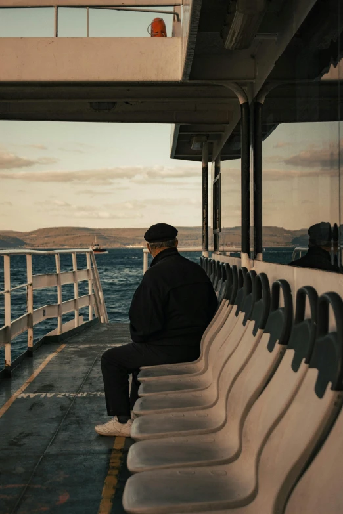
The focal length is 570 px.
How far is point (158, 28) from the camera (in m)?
4.984
